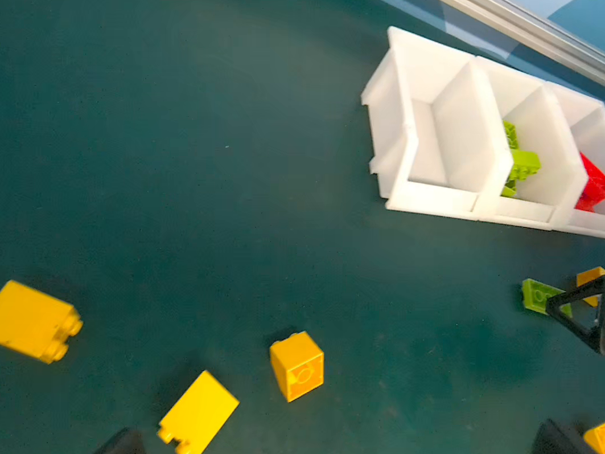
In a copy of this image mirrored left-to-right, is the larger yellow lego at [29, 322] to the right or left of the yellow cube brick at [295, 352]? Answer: Right
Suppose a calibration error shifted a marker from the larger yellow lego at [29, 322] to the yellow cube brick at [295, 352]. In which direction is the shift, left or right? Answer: Right
